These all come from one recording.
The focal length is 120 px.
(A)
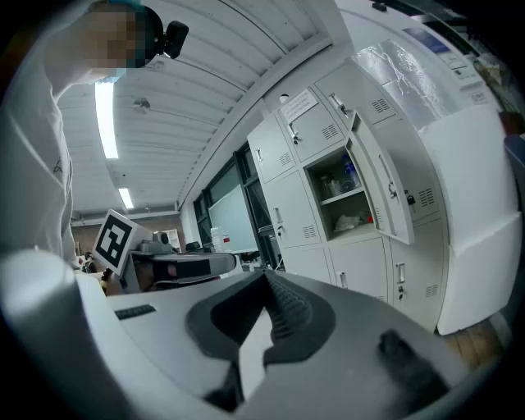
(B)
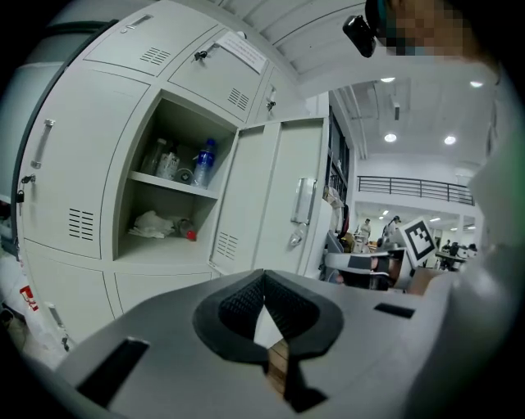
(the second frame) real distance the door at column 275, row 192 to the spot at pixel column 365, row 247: 17.3 ft.
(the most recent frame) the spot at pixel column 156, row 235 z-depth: 1.2 ft.
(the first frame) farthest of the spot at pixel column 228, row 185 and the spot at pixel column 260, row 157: The spot at pixel column 228, row 185.
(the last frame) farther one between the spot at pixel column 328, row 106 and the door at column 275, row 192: The spot at pixel column 328, row 106.
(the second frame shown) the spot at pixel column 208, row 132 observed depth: 1.3 ft.
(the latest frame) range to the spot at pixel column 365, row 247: 12.1 ft.
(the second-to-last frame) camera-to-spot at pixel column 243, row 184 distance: 7.1 ft.
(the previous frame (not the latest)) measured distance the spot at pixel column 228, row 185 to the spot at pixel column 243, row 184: 2.1 ft.
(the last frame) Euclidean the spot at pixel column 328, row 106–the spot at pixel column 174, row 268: 11.8 ft.
